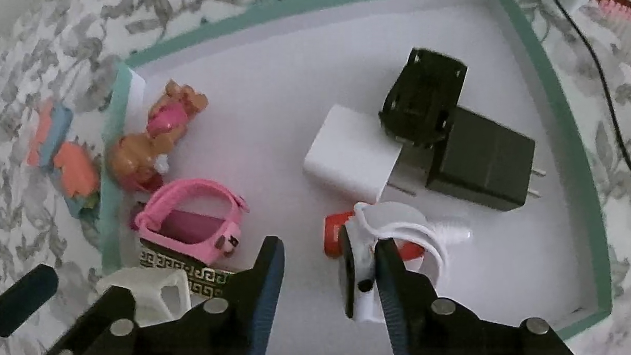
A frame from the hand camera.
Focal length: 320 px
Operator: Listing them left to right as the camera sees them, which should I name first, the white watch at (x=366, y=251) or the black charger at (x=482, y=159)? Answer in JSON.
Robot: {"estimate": "the white watch"}
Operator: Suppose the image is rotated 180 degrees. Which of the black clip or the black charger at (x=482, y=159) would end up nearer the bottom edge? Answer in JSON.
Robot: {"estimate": "the black clip"}
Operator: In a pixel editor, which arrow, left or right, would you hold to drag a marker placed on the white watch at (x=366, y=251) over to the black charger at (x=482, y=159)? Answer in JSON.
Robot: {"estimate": "right"}
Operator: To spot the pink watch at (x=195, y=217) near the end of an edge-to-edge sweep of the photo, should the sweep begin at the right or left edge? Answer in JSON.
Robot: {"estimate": "right"}
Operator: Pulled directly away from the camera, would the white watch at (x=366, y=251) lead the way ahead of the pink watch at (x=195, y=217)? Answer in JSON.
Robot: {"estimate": "no"}
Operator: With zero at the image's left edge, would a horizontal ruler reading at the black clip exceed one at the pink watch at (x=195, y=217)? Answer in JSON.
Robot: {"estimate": "yes"}
